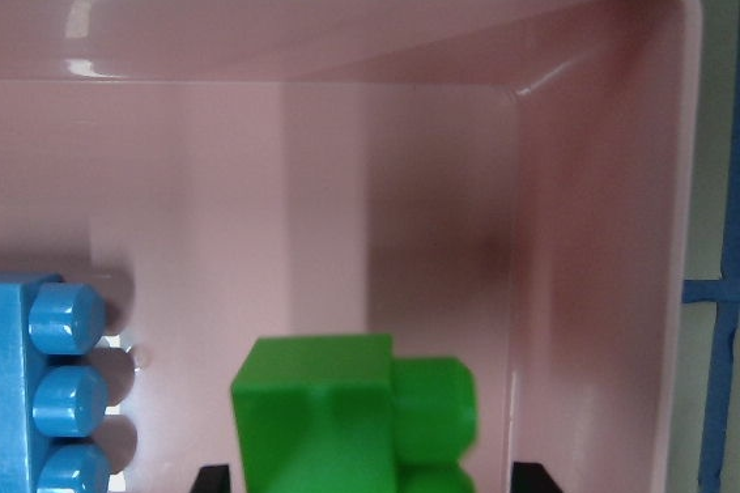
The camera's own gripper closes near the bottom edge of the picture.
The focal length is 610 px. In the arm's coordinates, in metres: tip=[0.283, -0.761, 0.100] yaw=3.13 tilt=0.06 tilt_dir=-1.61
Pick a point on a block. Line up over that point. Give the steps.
Block: at (12, 404)
Spot straight below the gripper: (369, 489)
Offset right in the image ≈ -0.124 m
Offset up in the image ≈ 0.010 m
Image right, in the arm's axes = (cos(yaw), sin(yaw)) = (cos(3.13), sin(3.13)) = (-1.000, 0.012)
Image up, in the arm's axes = (-sin(yaw), cos(yaw)) = (-0.012, -1.000)
Move = offset right · image right + offset up · image up = -0.124 · (-1.000, 0.012) + 0.010 · (-0.012, -1.000) = (0.124, -0.011) m
Goal = tip + move = (0.283, -0.761) + (0.124, -0.011) = (0.407, -0.772) m
Length of the move = √(0.124² + (-0.011)²) = 0.124 m
Lined up already (within 0.02 m)? 0.124 ≥ 0.02, so no
